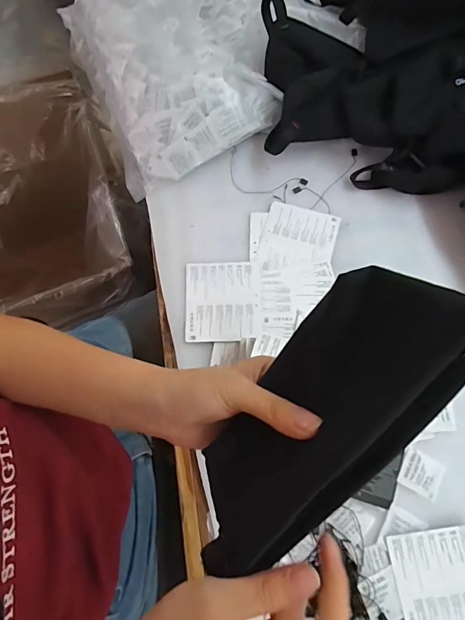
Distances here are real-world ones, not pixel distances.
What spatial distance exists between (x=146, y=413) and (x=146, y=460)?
0.610 ft

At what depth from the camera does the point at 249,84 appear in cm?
50.4

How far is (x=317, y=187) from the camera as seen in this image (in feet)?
1.702

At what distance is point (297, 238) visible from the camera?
19.39 inches

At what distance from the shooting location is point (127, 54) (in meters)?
0.518

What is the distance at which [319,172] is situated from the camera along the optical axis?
52.1 cm

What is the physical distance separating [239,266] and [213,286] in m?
0.041

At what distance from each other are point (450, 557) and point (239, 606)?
28.4cm

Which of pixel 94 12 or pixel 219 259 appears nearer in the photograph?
pixel 219 259

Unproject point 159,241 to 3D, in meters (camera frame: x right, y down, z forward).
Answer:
(-0.095, -0.090, 0.494)

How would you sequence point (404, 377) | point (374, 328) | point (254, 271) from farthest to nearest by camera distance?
point (254, 271), point (374, 328), point (404, 377)

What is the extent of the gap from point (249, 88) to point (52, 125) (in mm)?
490

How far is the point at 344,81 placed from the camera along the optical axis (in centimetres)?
49.1

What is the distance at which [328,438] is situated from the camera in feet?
0.667

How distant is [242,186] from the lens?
1.690 ft

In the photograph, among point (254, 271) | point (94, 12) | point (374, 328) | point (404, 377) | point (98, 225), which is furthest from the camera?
point (98, 225)

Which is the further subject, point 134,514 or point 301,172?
point 301,172

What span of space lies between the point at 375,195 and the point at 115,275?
43.1 cm

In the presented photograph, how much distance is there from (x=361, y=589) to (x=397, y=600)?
0.038 metres

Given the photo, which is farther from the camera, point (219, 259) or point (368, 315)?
point (219, 259)

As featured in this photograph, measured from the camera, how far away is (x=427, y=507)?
40.0 cm

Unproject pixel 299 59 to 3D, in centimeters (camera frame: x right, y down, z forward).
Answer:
(9.3, -35.2, 53.6)

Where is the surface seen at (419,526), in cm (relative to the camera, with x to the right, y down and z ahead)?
(18.5, 21.4, 39.4)
